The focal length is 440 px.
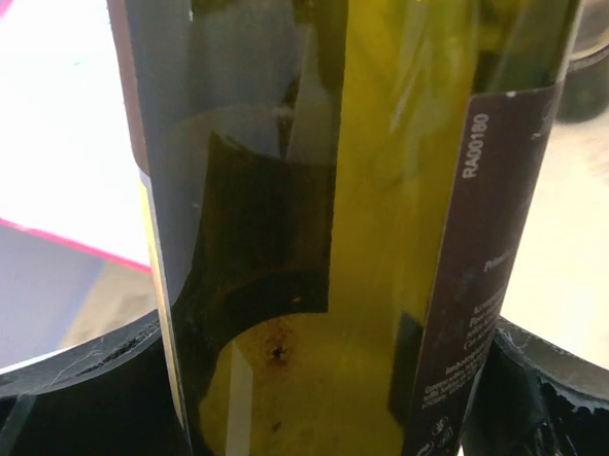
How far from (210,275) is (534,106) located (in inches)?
1.91

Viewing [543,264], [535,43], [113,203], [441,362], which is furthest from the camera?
[113,203]

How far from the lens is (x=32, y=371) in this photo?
86 millimetres

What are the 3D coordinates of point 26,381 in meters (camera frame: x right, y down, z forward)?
(-0.045, 0.025, 0.077)

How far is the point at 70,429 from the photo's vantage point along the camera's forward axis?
0.073 meters

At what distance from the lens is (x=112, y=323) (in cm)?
57.7

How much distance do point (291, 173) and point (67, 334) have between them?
2.156 ft

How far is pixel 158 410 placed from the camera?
102 mm

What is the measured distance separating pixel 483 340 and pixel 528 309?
29.8 centimetres

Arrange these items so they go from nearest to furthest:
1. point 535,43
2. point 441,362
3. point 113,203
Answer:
point 535,43 → point 441,362 → point 113,203

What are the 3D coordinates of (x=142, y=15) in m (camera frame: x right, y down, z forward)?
(-0.019, -0.025, 0.053)

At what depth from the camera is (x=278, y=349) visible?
2.64 inches

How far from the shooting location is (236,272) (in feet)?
0.206

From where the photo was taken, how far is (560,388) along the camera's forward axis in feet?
0.213

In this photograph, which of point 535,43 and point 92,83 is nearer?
point 535,43

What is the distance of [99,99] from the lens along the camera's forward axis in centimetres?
46.9

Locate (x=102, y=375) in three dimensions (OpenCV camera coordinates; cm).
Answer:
(-3.5, 2.6, 8.2)

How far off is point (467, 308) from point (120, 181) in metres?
0.453

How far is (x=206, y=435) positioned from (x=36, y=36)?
508 millimetres

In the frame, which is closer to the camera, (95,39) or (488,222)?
(488,222)

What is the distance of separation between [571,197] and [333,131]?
367 millimetres

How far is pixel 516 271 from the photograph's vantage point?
34.6 cm

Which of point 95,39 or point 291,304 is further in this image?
point 95,39
